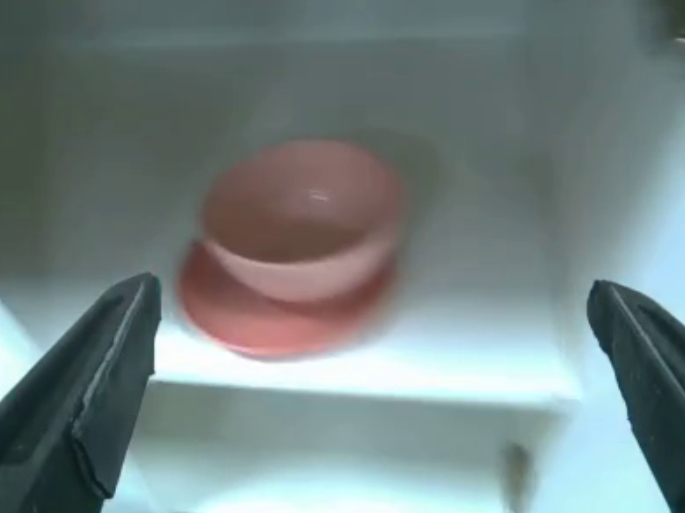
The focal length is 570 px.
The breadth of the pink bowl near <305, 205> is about 0.150 metres.
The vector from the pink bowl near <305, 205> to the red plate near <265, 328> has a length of 0.113 metres.
